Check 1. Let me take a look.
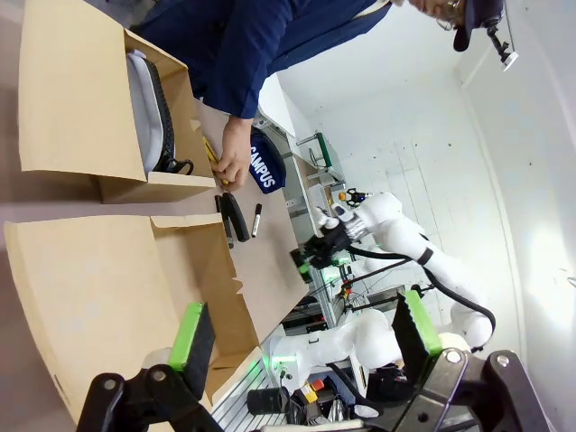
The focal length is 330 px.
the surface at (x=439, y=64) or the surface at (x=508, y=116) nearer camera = surface at (x=508, y=116)
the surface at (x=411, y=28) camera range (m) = 2.48
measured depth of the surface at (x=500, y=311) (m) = 3.21
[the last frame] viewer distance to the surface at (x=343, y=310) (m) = 2.51
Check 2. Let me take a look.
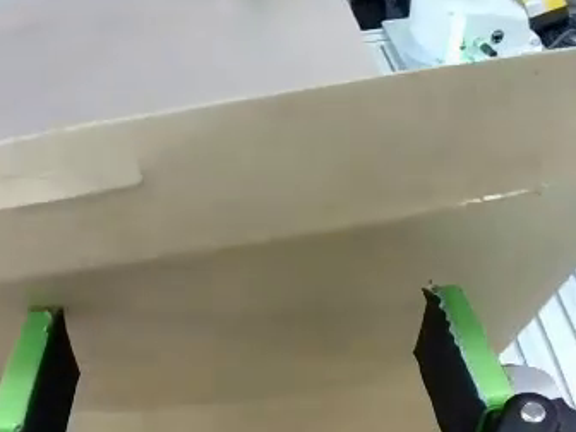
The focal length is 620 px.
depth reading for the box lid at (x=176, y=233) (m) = 0.11
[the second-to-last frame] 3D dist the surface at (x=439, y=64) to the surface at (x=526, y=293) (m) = 2.79
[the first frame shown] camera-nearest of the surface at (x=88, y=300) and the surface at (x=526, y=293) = surface at (x=88, y=300)
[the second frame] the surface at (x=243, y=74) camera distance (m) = 0.66
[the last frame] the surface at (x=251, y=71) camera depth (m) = 0.67
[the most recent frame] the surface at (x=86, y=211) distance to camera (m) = 0.11
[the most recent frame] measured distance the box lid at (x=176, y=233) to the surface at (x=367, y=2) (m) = 2.61
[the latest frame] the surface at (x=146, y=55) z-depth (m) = 0.72
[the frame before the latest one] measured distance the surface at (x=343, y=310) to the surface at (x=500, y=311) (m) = 2.24
